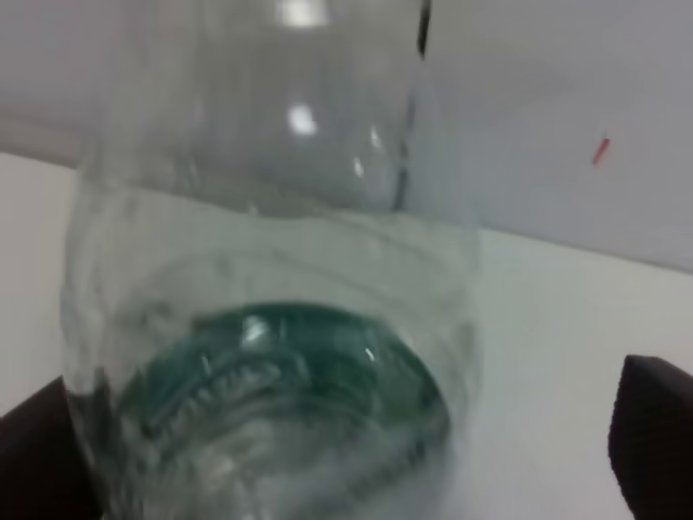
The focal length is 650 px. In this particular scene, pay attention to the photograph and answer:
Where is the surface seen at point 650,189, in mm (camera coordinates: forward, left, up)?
(268, -124, 31)

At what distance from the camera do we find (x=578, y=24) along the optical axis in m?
0.240

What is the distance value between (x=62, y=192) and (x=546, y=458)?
227 mm

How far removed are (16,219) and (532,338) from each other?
0.699 feet

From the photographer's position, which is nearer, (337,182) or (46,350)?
(46,350)

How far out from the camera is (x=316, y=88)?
27.9cm

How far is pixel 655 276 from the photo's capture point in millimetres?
273

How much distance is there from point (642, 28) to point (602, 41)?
0.045ft

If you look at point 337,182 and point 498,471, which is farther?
point 337,182

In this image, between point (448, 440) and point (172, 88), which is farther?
point (172, 88)

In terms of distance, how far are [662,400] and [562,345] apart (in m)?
0.145

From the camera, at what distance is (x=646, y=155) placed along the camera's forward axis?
0.853ft

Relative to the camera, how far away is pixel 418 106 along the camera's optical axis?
272 millimetres

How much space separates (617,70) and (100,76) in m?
0.218

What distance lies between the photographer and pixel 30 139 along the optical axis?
1.074 feet

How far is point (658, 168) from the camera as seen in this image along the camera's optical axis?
10.31 inches

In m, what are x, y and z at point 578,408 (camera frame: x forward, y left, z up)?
(0.216, -0.077, -0.047)

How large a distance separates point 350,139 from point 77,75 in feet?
0.418

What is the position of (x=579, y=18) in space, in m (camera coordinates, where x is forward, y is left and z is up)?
(0.239, -0.085, 0.089)

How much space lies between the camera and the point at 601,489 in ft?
0.636

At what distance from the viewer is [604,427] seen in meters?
0.211
